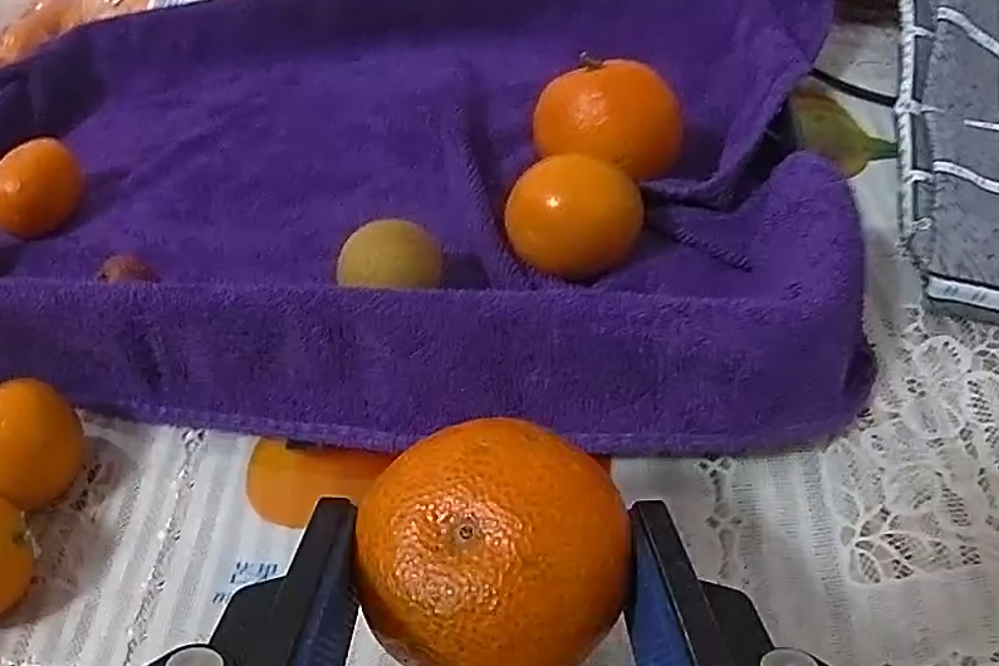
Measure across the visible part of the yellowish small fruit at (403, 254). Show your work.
Real size ≈ 2.5 cm
Endpoints: (339, 254), (441, 254)
Apparent size = 441 - 339 = 102 px
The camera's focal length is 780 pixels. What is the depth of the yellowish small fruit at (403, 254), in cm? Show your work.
Depth = focal length · real size / apparent size = 780 · 2.5 / 102 = 19.1 cm
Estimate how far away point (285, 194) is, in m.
0.249
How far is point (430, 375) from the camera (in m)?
0.157
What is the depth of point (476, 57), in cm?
30.3
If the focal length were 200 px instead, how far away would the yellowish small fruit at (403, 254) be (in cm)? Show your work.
Depth = focal length · real size / apparent size = 200 · 2.5 / 102 = 4.9 cm
